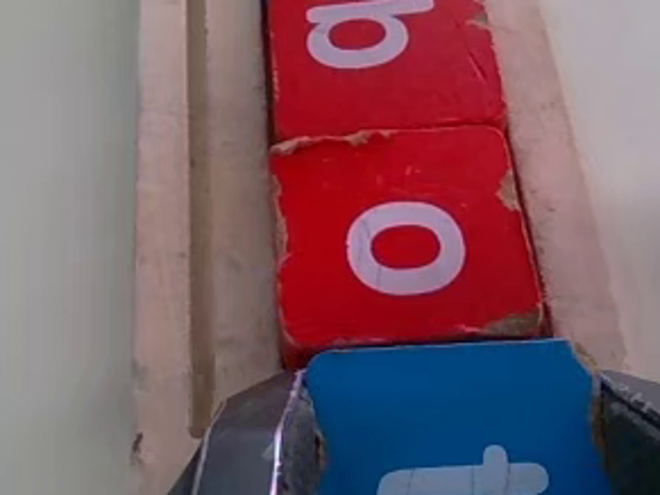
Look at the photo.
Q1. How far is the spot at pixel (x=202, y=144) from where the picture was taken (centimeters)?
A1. around 13.0 cm

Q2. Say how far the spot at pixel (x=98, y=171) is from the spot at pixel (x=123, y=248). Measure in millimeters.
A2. around 14 mm

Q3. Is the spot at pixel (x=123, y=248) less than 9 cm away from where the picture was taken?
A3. no

